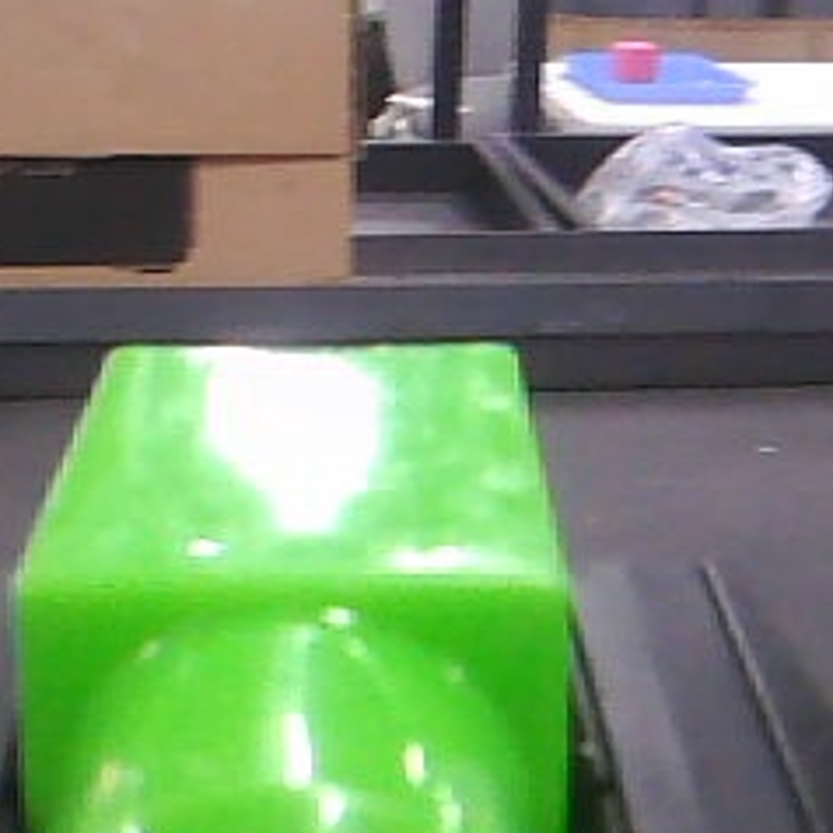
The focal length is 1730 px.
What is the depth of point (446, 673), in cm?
9.6
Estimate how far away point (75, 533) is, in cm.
10.4
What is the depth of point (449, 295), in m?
1.105
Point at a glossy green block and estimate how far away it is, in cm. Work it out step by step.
Location: (292, 589)
Opposite edges: (22, 726), (568, 726)
Span in pixels = 568 - 22 = 546 px
Real span ≈ 3.0 cm
Depth = focal length * real span / span in pixels = 1730 * 3.0 / 546 = 9.5 cm
